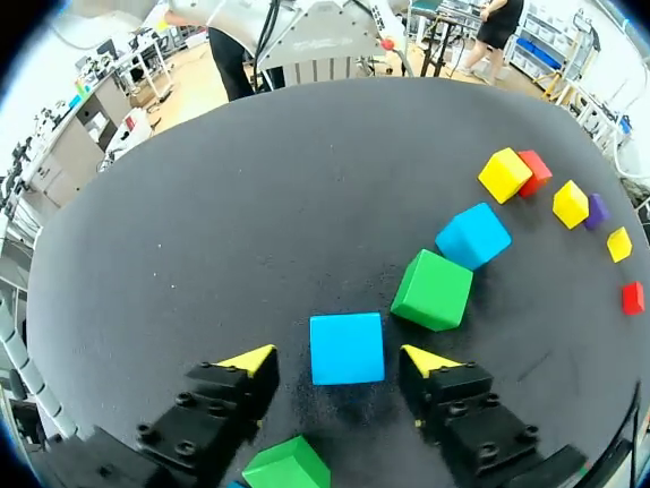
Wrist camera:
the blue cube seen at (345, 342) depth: 9.5 cm.
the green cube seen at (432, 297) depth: 10.4 cm.
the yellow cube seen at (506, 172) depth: 14.0 cm.
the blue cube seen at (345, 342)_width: 2.9 cm.
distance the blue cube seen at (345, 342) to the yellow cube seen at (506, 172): 16.3 cm.
